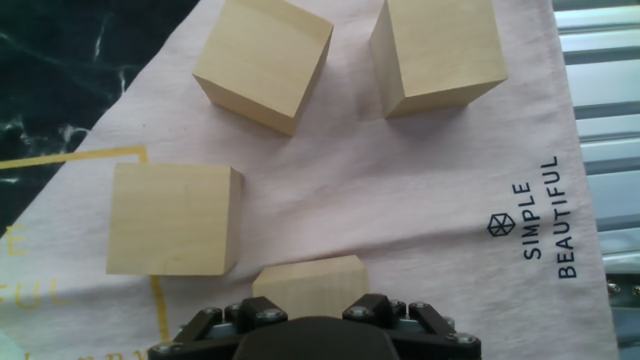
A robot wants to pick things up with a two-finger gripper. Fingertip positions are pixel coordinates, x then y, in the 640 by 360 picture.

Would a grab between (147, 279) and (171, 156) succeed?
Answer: Yes

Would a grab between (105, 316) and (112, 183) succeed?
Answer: No

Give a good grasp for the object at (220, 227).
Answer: [[167, 291], [192, 147]]

